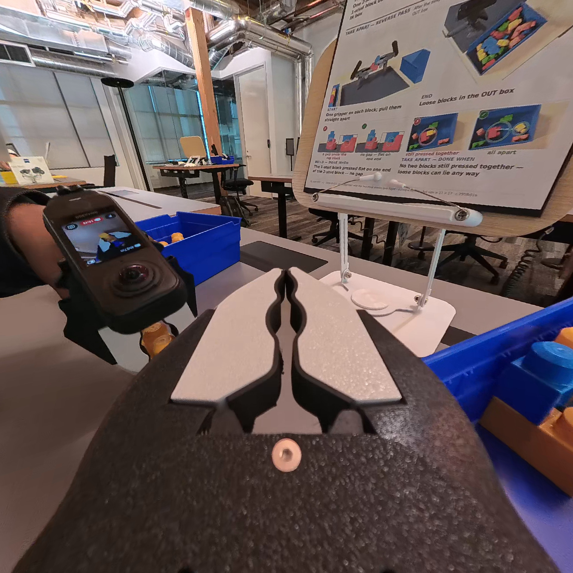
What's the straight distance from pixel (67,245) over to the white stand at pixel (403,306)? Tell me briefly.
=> Somewhere around 0.403 m.
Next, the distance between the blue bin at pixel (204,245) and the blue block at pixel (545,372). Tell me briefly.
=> 0.474 m
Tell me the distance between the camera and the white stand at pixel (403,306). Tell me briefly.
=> Around 0.385 m.
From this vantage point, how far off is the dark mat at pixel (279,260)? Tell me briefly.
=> Maybe 0.587 m.
